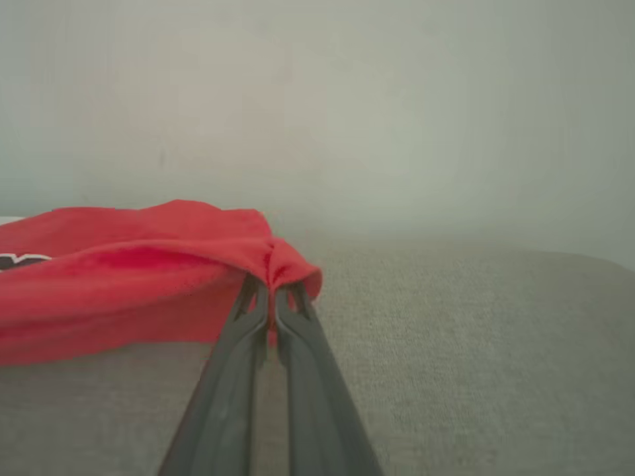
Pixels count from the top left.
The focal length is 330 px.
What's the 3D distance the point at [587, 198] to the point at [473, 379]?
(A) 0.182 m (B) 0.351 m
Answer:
B
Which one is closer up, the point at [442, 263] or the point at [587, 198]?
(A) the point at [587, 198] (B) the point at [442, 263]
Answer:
B
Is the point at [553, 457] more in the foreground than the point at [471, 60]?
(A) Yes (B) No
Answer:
A
